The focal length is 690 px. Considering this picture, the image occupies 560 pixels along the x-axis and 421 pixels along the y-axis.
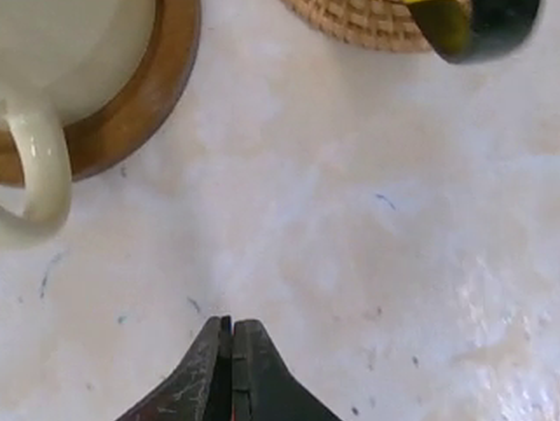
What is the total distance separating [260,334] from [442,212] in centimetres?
9.5

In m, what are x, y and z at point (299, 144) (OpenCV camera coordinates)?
(0.006, -0.021, 0.216)

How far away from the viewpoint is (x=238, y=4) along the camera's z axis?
221 mm

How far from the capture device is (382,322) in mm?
209

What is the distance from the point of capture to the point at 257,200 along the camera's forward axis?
21.5cm

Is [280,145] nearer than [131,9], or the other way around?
[131,9]

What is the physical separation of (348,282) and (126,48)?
0.10 metres

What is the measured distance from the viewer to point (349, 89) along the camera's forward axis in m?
0.22

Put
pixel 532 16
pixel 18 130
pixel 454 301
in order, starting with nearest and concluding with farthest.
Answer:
1. pixel 532 16
2. pixel 18 130
3. pixel 454 301

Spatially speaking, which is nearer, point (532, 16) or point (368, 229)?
point (532, 16)

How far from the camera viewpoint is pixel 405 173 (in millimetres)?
214

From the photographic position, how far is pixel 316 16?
0.21 m

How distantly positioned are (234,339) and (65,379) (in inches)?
3.95

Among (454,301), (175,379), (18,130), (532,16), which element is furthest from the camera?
(454,301)

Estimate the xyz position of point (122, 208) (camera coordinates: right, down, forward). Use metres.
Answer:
(-0.050, 0.000, 0.216)

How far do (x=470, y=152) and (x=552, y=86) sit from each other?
0.03 m

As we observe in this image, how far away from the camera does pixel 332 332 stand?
209 mm

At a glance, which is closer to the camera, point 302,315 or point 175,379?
point 175,379

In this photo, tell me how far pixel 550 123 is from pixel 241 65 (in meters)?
0.10

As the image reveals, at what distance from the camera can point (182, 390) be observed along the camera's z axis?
0.334 ft

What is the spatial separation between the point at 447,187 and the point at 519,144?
0.03 meters

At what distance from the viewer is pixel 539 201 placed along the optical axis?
8.33 inches

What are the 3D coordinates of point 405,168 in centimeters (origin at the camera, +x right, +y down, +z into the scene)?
(3.9, -1.3, 21.4)
